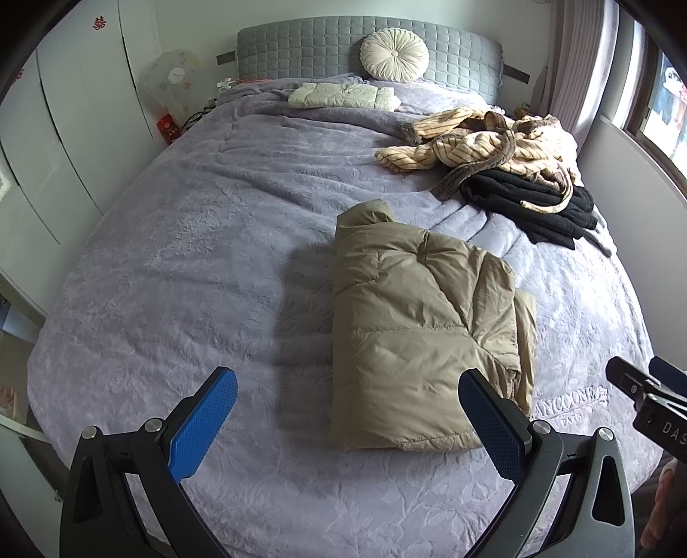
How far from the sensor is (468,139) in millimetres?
540

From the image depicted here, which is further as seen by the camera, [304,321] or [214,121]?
[214,121]

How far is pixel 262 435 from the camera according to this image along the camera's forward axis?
0.314 metres

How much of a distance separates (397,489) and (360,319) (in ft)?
0.782

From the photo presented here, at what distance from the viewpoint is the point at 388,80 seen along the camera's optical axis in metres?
1.160

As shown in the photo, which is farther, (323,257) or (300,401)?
(323,257)

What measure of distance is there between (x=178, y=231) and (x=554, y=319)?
34.96 inches

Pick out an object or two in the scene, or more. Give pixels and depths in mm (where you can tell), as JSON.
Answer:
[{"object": "folded black garment", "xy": [537, 202], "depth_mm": 531}, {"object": "lilac bedspread", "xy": [193, 241], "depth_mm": 542}, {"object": "round cushion", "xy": [394, 56]}, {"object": "tan puffer jacket", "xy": [421, 335], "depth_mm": 298}, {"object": "crumpled striped cream robe", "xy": [485, 142], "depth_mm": 525}]

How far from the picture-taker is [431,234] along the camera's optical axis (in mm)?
375

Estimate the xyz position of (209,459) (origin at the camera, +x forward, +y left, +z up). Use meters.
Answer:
(0.284, 0.197, -0.245)

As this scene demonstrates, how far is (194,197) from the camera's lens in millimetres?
650

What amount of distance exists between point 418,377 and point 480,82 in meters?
1.814

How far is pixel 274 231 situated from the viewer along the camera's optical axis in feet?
1.800

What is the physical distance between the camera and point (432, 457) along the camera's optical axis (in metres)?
0.295

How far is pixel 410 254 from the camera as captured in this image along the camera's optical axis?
367 millimetres

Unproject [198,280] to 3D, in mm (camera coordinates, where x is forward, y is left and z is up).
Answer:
(473, 298, 19)

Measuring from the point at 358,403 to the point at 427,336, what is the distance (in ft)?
0.366

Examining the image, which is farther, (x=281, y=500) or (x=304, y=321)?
(x=304, y=321)
